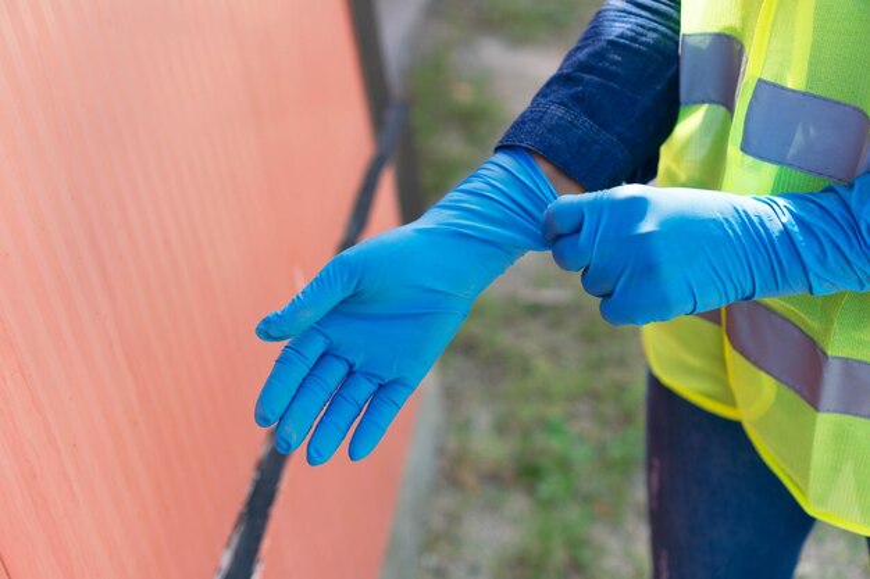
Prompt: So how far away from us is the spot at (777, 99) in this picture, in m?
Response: 0.880 m

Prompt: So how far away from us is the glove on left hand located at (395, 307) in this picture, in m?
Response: 0.918 m

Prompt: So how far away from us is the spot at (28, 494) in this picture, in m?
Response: 0.791 m

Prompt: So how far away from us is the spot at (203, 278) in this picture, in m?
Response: 0.991 m

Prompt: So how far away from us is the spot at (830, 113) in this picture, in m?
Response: 0.869 m

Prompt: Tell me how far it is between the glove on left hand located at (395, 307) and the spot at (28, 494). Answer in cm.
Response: 23.8 cm

